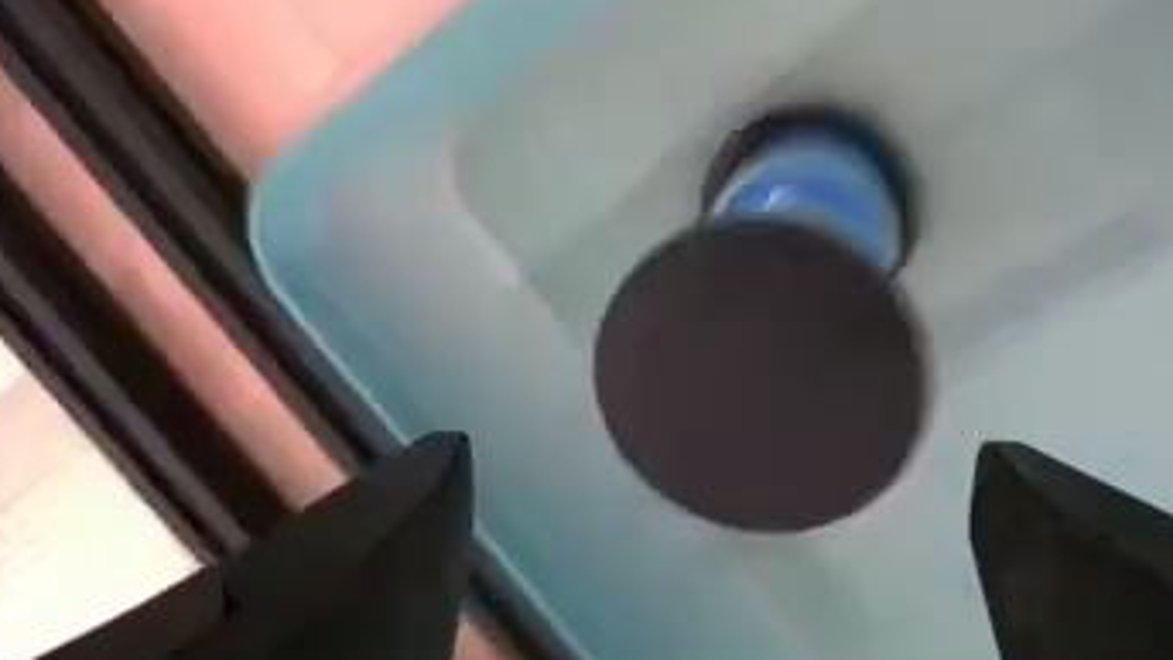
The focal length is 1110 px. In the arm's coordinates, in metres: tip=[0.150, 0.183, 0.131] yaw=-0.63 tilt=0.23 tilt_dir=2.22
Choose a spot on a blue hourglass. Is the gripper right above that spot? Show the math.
Blue hourglass: at (764, 367)
Where the gripper would land: (762, 345)
Error right in the image ≈ 0.000 m
Error up in the image ≈ -0.004 m
Image right, in the arm's axes = (cos(yaw), sin(yaw)) = (cos(-0.63), sin(-0.63)) = (0.808, -0.589)
Image up, in the arm's axes = (-sin(yaw), cos(yaw)) = (0.589, 0.808)
Move = error right × image right + error up × image up = 0.000 × (0.808, -0.589) + (-0.004) × (0.589, 0.808) = (-0.002, -0.003) m
New position = tip + move = (0.150, 0.183) + (-0.002, -0.003) = (0.148, 0.180) m
Distance to move = √((-0.002)² + (-0.003)²) = 0.004 m
Lined up (within 0.02 m)? 0.004 < 0.02, so yes
